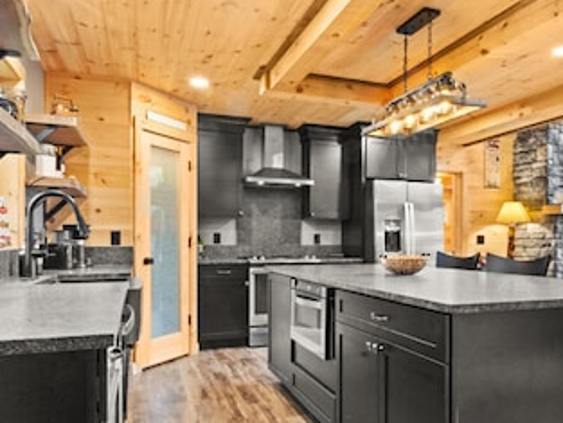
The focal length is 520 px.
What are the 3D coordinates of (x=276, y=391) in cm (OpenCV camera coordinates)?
(-3, 131, 366)

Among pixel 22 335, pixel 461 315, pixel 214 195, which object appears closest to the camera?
pixel 22 335

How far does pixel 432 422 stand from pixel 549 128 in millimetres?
6282

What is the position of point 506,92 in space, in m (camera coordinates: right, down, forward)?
(2.06, -1.07, 4.65)

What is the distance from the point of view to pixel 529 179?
22.9 feet

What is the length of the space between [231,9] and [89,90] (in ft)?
6.09

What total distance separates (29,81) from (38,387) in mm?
3358

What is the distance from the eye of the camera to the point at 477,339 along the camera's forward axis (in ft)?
5.32

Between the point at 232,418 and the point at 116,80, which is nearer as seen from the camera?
the point at 232,418

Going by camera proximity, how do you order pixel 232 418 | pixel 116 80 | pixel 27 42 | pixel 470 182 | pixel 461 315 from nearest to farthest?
pixel 461 315 < pixel 27 42 < pixel 232 418 < pixel 116 80 < pixel 470 182

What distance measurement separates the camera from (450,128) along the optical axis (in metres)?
5.96

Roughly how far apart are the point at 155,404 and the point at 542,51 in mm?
3623

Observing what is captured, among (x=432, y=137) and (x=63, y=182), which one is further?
(x=432, y=137)

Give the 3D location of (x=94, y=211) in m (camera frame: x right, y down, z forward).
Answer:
(-1.54, 0.02, 4.43)

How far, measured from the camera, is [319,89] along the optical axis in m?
4.49

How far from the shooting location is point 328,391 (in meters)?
2.66

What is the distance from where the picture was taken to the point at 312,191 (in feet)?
19.2

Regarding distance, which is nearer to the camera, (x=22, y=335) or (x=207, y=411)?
(x=22, y=335)

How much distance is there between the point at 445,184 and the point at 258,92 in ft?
11.3

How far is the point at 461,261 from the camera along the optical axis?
12.2 feet

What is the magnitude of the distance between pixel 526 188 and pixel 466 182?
88 cm

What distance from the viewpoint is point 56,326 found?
120cm

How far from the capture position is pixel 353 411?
2320 millimetres
